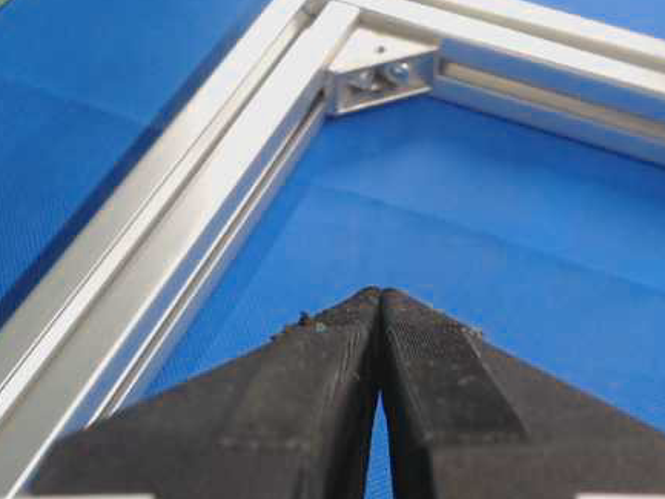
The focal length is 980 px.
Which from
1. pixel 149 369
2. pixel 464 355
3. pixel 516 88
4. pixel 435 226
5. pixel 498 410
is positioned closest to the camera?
pixel 498 410

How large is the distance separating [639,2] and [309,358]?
1.096 feet

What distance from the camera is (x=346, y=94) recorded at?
12.91 inches

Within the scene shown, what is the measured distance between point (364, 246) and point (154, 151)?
0.068m

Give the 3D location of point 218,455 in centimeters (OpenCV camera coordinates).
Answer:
(-0.9, 1.6, 7.4)

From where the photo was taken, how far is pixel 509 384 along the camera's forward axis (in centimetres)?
9.2

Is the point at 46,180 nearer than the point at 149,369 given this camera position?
No

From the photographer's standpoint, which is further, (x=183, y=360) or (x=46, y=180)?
(x=46, y=180)

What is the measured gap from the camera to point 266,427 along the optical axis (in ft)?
0.264

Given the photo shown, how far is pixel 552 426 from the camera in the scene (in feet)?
0.260

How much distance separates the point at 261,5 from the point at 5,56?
3.79 inches

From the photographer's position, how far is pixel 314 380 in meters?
0.096

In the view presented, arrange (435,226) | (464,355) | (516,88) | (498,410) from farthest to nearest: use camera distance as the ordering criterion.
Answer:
(516,88) > (435,226) > (464,355) > (498,410)

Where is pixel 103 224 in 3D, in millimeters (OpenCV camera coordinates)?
(-62, -7, 267)

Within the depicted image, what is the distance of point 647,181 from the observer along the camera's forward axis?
32.0 centimetres

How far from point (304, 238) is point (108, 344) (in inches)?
3.07

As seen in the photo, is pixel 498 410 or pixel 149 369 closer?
pixel 498 410

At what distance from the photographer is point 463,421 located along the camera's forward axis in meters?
0.081

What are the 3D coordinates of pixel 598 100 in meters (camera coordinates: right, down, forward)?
(0.089, -0.050, 0.325)

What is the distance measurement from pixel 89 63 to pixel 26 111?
0.104 feet

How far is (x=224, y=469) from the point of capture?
0.238ft

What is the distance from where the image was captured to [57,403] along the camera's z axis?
228 millimetres

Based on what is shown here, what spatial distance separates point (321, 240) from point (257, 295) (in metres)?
0.029
